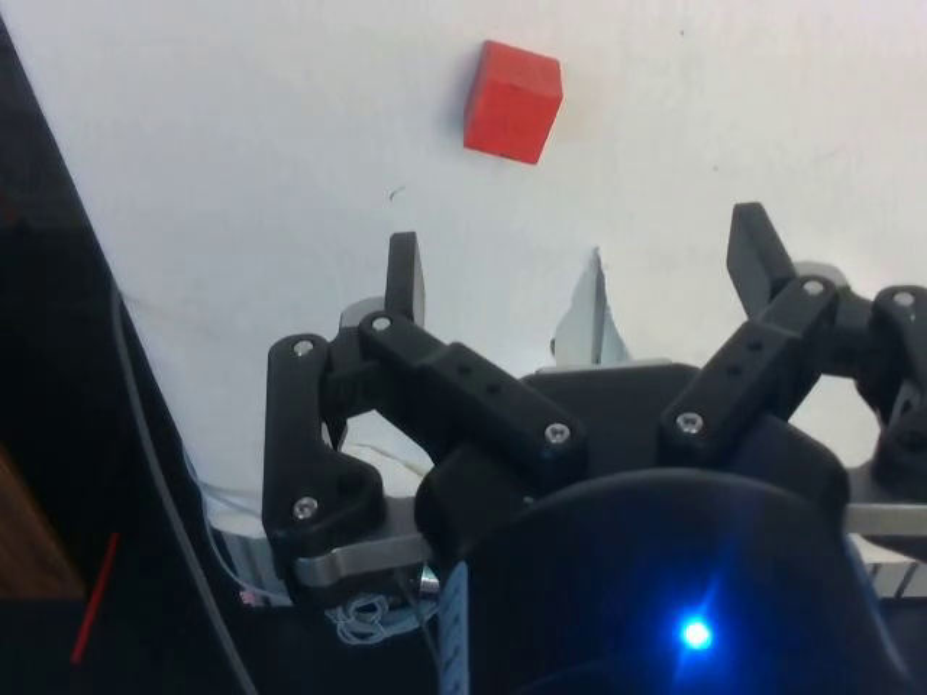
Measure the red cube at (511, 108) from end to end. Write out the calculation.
Actual size ≈ 6.5 cm
Opposite edges: (499, 155), (528, 51)
Size in pixels = √((528 - 499)² + (155 - 51)²) = 108 px
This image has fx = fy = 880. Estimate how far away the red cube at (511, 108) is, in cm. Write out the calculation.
Distance from the camera = focal length × actual size / size in pixels = 880 × 6.5 / 108 = 53.0 cm
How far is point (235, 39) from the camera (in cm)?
55.7
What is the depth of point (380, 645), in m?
1.02
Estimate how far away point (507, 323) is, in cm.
71.7
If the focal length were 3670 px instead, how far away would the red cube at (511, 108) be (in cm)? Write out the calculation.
Distance from the camera = focal length × actual size / size in pixels = 3670 × 6.5 / 108 = 220.9 cm
